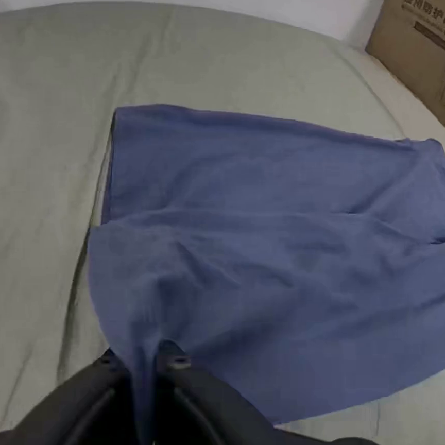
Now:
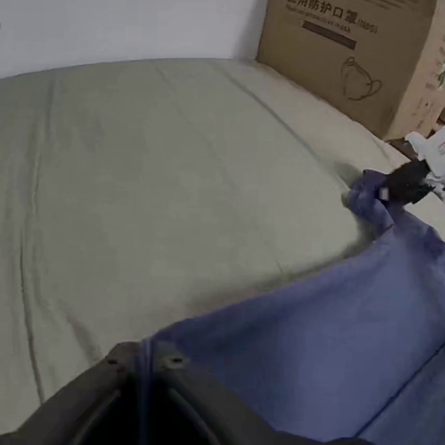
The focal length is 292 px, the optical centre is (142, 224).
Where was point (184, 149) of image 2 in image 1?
[282, 82]
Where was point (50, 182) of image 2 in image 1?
[157, 70]
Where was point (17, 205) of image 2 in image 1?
[123, 78]
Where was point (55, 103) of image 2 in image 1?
[171, 26]
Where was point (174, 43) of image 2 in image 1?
[289, 11]
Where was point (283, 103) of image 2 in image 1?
[381, 86]
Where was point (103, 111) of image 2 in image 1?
[214, 40]
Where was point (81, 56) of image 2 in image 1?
[200, 1]
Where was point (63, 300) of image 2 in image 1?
[148, 141]
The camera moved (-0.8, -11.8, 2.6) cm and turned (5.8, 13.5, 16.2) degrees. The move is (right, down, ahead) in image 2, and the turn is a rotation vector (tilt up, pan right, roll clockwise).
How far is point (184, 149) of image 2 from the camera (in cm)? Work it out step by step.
Same point in image 1: (282, 82)
Lens distortion: too large to triangulate
Estimated depth: about 46.2 cm
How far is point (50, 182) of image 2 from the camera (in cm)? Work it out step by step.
Same point in image 1: (157, 70)
Lens distortion: too large to triangulate
Estimated depth: about 38.8 cm
